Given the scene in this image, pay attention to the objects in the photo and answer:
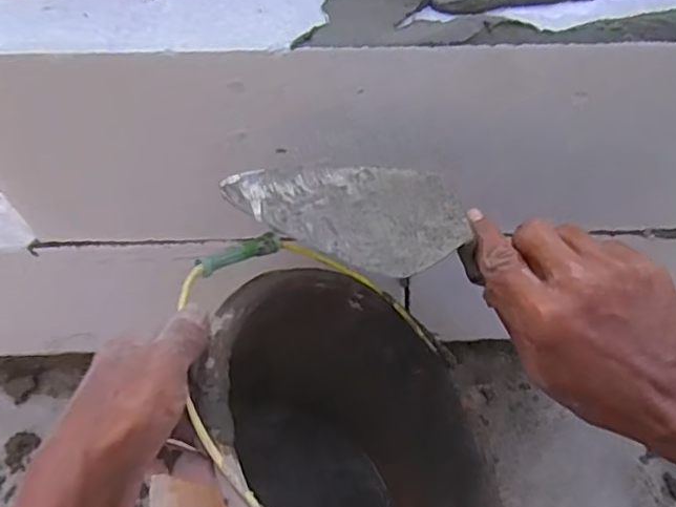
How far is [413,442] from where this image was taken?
578 mm

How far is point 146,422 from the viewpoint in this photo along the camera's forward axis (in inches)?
13.33

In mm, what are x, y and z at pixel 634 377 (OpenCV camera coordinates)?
(156, 65, 316)

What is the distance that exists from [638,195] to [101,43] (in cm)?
43.4

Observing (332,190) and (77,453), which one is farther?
(332,190)

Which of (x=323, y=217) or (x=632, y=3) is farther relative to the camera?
(x=632, y=3)

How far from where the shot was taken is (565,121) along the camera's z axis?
46.7 cm

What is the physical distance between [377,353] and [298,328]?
0.080m

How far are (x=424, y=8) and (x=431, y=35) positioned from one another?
2.5cm

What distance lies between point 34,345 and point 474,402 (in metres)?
0.509

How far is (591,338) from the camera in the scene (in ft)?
1.046

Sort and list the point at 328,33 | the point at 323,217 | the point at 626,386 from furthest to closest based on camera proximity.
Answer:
the point at 328,33
the point at 323,217
the point at 626,386

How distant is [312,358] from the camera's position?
610 mm

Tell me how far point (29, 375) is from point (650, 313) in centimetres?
70.9

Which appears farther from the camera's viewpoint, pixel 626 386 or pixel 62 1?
pixel 62 1

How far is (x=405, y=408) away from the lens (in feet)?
1.912

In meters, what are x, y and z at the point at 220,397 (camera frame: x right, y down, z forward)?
(-0.076, 0.094, 0.413)

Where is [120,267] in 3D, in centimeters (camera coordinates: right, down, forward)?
(-20.3, 1.4, 61.2)

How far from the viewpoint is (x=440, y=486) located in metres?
0.556

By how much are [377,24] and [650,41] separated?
0.179 meters

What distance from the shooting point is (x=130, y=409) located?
33.7cm

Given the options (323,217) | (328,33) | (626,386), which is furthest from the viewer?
(328,33)

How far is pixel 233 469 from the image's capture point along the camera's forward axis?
392mm
